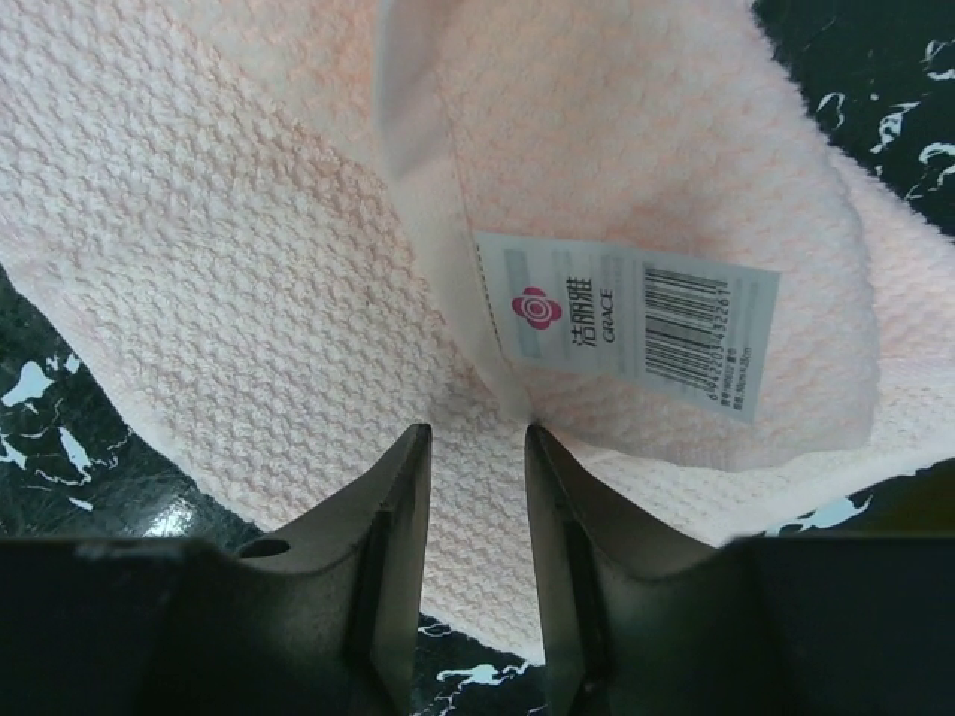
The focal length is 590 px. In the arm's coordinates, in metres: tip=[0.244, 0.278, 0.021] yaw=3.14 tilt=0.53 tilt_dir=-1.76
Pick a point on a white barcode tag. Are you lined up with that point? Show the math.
White barcode tag: at (675, 324)
Going straight down, the gripper lands at: (472, 420)
Error right in the picture ≈ 0.052 m
Error up in the picture ≈ 0.027 m
Picture right, in the arm's axes = (cos(yaw), sin(yaw)) = (cos(3.14), sin(3.14)) = (-1.000, 0.002)
Picture up, in the arm's axes = (-sin(yaw), cos(yaw)) = (-0.002, -1.000)
Move = error right × picture right + error up × picture up = 0.052 × (-1.000, 0.002) + 0.027 × (-0.002, -1.000) = (-0.052, -0.027) m
Target = tip + move = (0.244, 0.278) + (-0.052, -0.027) = (0.192, 0.251) m
Length of the move = √((-0.052)² + (-0.027)²) = 0.059 m
Lined up (within 0.02 m)? 0.059 ≥ 0.02, so no
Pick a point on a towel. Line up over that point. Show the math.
Towel: at (206, 193)
Going straight down, the gripper lands at: (472, 420)
Error right in the picture ≈ -0.058 m
Error up in the picture ≈ 0.061 m
Picture right, in the arm's axes = (cos(yaw), sin(yaw)) = (cos(3.14), sin(3.14)) = (-1.000, 0.002)
Picture up, in the arm's axes = (-sin(yaw), cos(yaw)) = (-0.002, -1.000)
Move = error right × picture right + error up × picture up = -0.058 × (-1.000, 0.002) + 0.061 × (-0.002, -1.000) = (0.058, -0.061) m
Target = tip + move = (0.244, 0.278) + (0.058, -0.061) = (0.302, 0.217) m
Length of the move = √(0.058² + (-0.061)²) = 0.084 m
Lined up already (within 0.02 m)? 0.084 ≥ 0.02, so no
